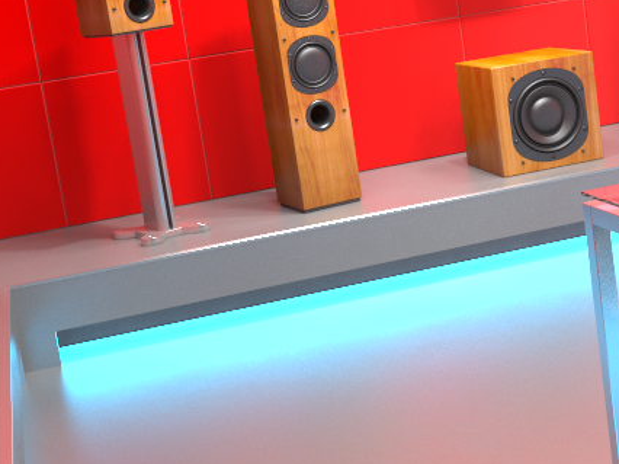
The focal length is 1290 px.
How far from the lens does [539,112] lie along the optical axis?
4138 millimetres

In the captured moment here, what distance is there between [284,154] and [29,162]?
90 centimetres

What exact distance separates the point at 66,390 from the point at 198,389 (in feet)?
1.32

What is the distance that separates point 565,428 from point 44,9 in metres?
2.46

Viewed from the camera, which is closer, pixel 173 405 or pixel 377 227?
pixel 173 405

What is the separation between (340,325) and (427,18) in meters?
1.44

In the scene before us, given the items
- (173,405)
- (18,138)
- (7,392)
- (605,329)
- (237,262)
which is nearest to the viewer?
(605,329)

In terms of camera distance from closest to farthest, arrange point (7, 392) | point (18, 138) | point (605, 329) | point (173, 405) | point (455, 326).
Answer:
1. point (605, 329)
2. point (7, 392)
3. point (173, 405)
4. point (455, 326)
5. point (18, 138)

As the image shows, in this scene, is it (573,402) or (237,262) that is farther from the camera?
(237,262)

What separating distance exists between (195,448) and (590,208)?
1.52 meters

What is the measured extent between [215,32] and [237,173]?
1.64ft

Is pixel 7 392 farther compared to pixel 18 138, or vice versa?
pixel 18 138

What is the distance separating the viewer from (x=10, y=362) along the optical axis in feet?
9.60

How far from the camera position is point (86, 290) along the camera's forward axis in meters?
3.73

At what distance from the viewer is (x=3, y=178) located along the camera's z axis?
14.4 ft

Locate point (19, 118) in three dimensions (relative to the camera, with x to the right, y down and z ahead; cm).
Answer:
(-97, -38, 438)

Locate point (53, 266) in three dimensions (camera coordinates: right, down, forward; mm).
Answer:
(-751, 100, 3872)

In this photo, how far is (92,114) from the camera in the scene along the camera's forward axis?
443cm

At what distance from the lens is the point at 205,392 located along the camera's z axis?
10.9 feet

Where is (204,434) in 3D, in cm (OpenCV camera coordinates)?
(-24, 46, 302)

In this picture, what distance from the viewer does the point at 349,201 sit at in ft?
13.5

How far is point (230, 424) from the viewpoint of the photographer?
3.05 metres

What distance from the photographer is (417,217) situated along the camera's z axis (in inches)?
154
